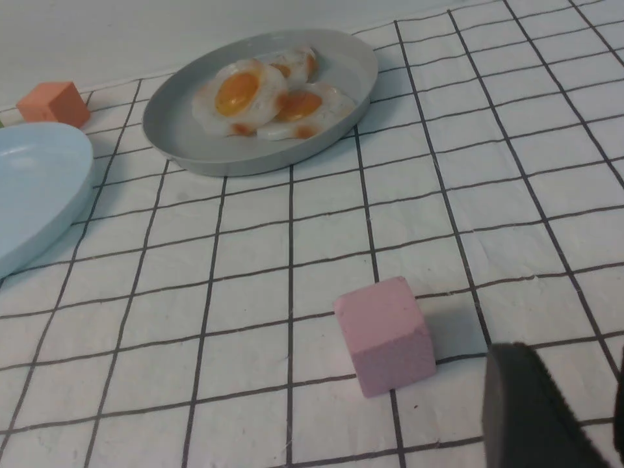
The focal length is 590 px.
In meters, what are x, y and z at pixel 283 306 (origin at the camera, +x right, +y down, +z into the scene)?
(-0.016, 0.039, 0.320)

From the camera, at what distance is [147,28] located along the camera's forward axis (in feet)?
1.821

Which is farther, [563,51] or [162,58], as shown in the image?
[162,58]

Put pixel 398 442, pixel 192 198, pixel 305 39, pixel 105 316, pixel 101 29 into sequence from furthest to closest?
pixel 101 29
pixel 305 39
pixel 192 198
pixel 105 316
pixel 398 442

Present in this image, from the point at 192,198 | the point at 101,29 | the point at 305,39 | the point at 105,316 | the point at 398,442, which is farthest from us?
the point at 101,29

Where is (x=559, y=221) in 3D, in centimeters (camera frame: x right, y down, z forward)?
(13.5, -0.7, 31.6)

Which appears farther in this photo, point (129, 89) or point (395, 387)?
point (129, 89)

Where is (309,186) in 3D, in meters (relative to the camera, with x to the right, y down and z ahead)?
(-0.001, -0.032, 0.391)

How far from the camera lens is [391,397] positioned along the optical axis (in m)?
0.264

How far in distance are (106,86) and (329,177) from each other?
0.294 meters

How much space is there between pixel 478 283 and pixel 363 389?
86mm

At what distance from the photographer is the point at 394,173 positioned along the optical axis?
0.381 meters

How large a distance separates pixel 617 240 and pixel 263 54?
34.4 centimetres

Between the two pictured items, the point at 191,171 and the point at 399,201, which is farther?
the point at 191,171

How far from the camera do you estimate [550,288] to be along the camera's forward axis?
0.287 metres

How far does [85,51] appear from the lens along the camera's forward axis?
1.870 ft

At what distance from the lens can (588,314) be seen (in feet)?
0.889

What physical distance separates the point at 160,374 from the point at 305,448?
93 mm

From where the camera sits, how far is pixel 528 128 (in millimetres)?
382

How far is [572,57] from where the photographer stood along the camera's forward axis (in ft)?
1.405

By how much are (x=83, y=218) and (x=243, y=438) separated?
228mm

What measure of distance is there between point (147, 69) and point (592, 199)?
1.399ft

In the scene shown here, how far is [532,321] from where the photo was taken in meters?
0.275
